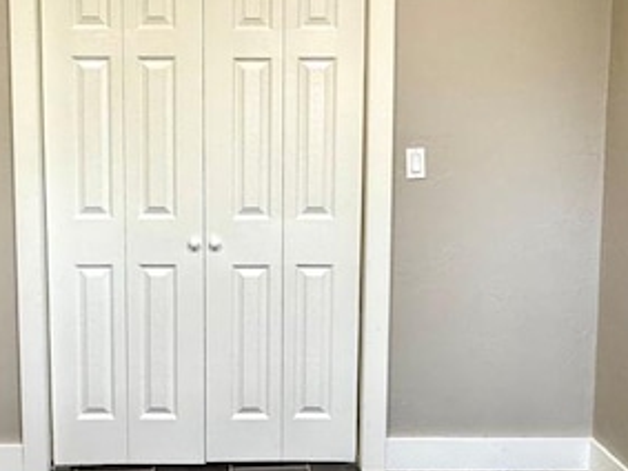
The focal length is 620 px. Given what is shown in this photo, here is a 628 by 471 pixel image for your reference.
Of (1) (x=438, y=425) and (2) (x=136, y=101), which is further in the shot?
(1) (x=438, y=425)

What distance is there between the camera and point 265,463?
2.47 meters

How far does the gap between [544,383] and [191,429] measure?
1.31 m

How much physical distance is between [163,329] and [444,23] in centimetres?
150

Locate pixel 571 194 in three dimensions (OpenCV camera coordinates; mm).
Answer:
(895, -170, 2411)

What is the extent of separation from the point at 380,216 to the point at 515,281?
56cm

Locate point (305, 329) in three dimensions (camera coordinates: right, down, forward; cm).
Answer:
(-5, 34, 240)

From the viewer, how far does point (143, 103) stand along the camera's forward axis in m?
2.09

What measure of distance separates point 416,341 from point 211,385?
2.53ft

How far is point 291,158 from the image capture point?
2.24 meters

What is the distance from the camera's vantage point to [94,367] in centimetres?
229

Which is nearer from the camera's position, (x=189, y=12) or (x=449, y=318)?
(x=189, y=12)

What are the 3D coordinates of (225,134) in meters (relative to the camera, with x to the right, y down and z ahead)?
(-0.33, -0.37, 2.17)

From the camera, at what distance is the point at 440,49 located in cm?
221

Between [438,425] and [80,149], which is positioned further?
[438,425]

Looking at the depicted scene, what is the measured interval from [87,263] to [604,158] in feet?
6.23

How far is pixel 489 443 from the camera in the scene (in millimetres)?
2553

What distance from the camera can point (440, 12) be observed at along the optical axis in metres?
2.18

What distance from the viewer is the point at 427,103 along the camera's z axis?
88.2 inches

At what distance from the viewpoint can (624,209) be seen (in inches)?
91.4

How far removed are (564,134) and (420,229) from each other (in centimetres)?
61
